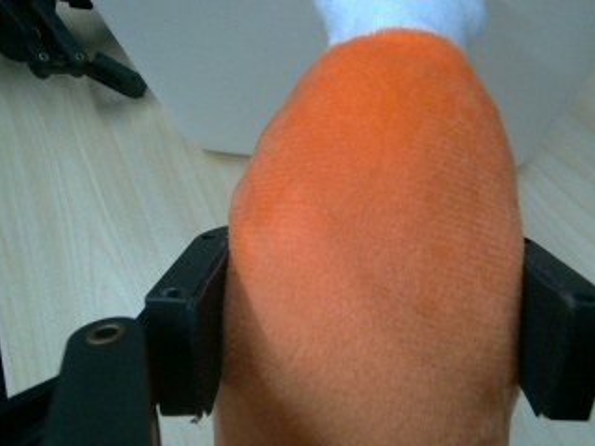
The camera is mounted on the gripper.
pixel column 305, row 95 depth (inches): 3.1
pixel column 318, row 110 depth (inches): 2.9
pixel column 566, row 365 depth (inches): 2.5
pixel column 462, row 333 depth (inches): 2.5
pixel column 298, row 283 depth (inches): 2.6
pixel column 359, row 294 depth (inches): 2.5
